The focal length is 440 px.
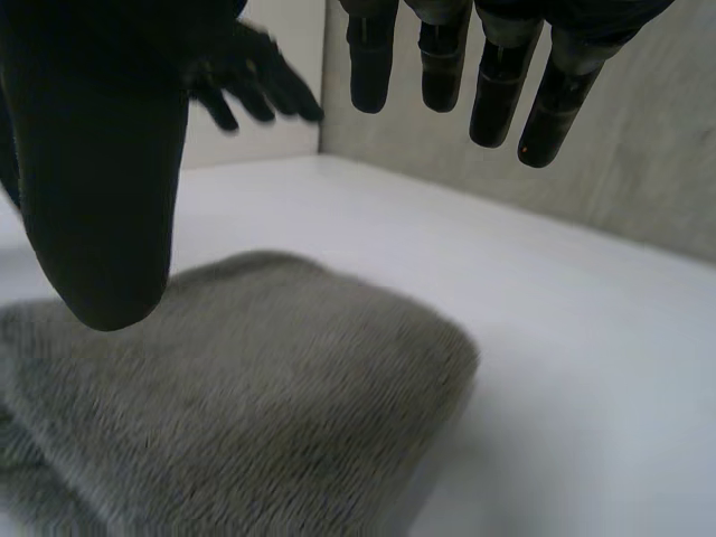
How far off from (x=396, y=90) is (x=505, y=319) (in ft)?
1.880

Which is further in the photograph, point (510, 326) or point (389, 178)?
point (389, 178)

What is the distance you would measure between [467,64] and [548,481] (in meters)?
0.652

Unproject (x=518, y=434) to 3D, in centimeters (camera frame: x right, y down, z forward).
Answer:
(9.5, 9.8, 25.2)

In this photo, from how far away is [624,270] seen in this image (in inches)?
20.07

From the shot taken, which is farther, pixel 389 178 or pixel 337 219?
pixel 389 178

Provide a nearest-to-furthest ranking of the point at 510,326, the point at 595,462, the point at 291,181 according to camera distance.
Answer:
1. the point at 595,462
2. the point at 510,326
3. the point at 291,181

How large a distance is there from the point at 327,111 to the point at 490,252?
0.572 metres

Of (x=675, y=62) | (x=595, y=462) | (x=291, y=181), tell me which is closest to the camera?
(x=595, y=462)

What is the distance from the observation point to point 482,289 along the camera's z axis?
1.405ft

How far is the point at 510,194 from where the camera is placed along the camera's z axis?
2.338 feet

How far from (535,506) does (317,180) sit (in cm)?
63.0

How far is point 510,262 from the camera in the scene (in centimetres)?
49.6

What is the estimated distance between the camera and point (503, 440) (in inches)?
9.74

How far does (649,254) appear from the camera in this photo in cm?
56.9

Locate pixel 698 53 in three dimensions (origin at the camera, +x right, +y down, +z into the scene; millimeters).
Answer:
(404, -248, 512)

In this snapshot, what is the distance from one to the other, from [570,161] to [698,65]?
0.176m

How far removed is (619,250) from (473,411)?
42.7cm

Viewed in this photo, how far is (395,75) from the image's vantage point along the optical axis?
0.806m

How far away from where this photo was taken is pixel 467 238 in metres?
0.556

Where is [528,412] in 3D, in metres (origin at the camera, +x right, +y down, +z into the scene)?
(0.108, 0.091, 0.271)

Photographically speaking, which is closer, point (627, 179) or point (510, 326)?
point (510, 326)

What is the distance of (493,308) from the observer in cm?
39.3
